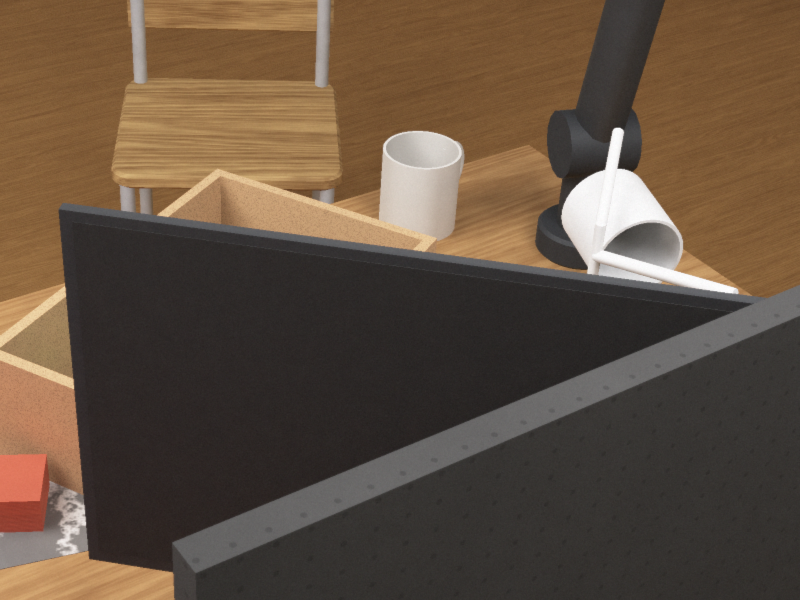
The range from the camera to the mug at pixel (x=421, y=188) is 5.3 ft.
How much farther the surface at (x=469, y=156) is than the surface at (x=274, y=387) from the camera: 9.2 ft.
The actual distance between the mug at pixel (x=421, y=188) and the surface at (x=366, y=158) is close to 7.0 ft.
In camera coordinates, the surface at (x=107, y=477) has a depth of 3.5 ft.
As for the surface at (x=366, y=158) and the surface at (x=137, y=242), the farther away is the surface at (x=366, y=158).
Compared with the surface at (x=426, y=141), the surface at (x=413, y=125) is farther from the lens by 7.3 ft.
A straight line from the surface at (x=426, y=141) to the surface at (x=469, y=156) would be 7.0 ft long.
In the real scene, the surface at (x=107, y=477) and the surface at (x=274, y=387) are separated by 0.5 ft, point to point.
